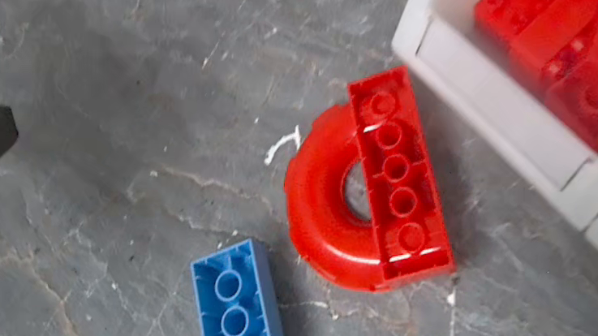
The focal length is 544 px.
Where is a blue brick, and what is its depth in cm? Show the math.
Position in the image: (239, 328)
Edge pixels: (202, 334), (279, 316)
Apparent size = sqrt((279 - 202)^2 + (334 - 316)^2) = 79 px
True size ≈ 3.7 cm
Depth = focal length * true size / apparent size = 544 * 3.7 / 79 = 25.5 cm
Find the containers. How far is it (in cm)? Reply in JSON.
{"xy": [502, 129], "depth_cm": 23.8}
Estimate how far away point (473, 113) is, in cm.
24.7
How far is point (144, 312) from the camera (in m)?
0.280
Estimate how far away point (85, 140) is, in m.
0.329
